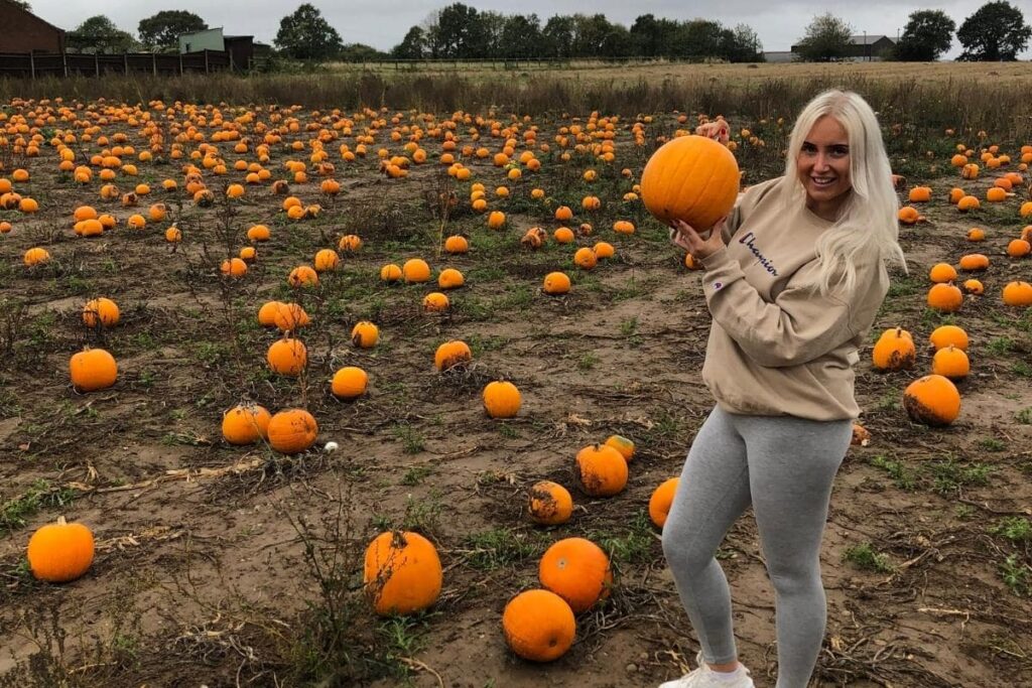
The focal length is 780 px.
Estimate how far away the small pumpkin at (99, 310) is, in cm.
619.9
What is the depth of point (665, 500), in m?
3.730
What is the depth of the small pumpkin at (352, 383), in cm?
517.6
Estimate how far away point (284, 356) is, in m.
5.418
